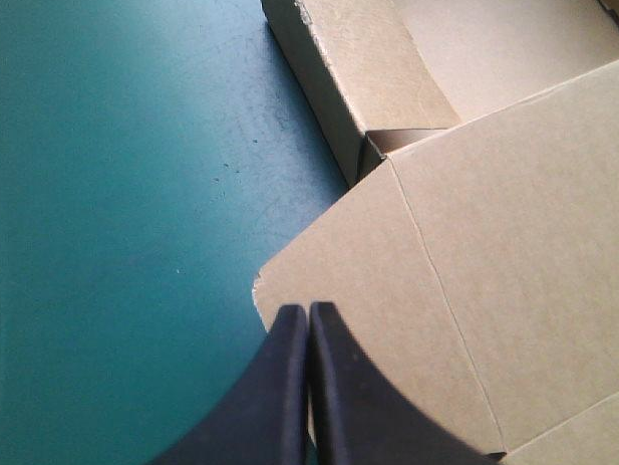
Q: Work out how far pixel <261, 335> is from pixel <485, 109>. Give it in inches. Just the number.
A: 9.5
Q: Distance of pixel <261, 335> from the lens (inches)? Just the number.
A: 13.6
Q: How far is it from pixel <159, 324> over to pixel <17, 421> (inches)? Just the number.
A: 4.3
Q: If I'm looking through this camera, how far away is pixel <17, 421> (inches)? Just the number.
A: 13.2
Q: What's the range from the camera to pixel <485, 109> (inches)? Just the number.
A: 15.2
Q: What distance separates pixel <225, 43> from pixel <31, 429> (inches)? Just the number.
A: 12.6
Q: I'm trying to figure out if pixel <225, 43> or pixel <31, 429> is closer to the camera. Which?
A: pixel <31, 429>
